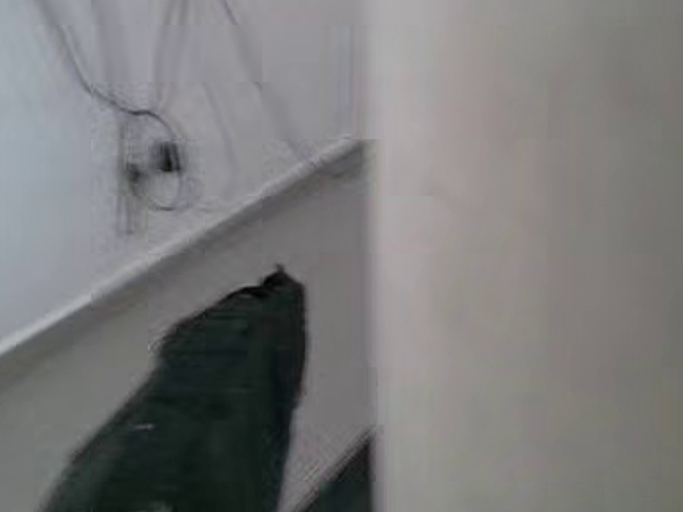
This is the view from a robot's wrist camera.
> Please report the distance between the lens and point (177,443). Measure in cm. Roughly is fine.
About 7 centimetres.
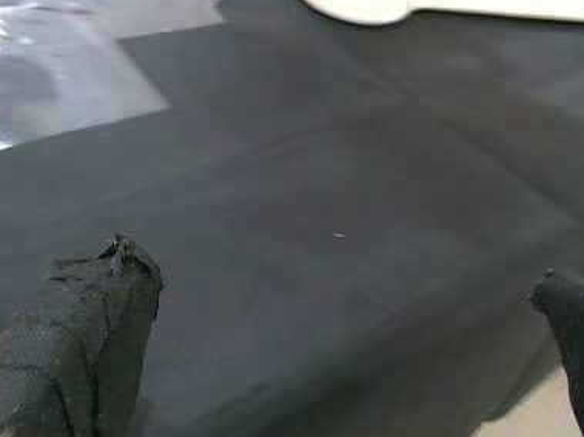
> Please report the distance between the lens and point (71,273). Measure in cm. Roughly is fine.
About 9 centimetres.
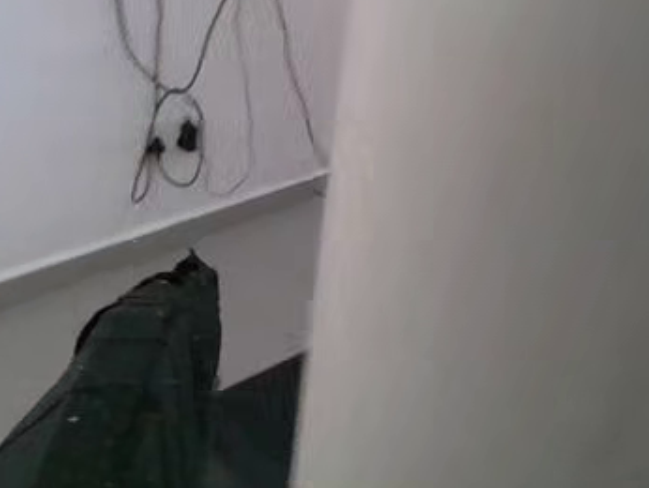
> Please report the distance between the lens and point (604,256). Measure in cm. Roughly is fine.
About 5 centimetres.
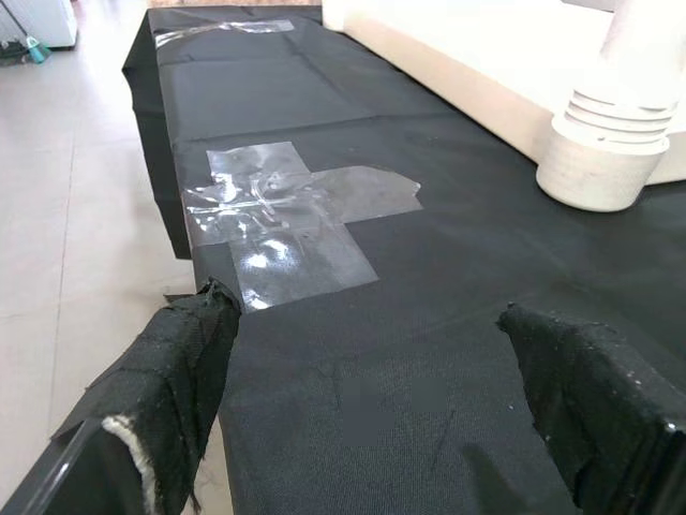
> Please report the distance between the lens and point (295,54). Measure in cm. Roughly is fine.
About 57 centimetres.
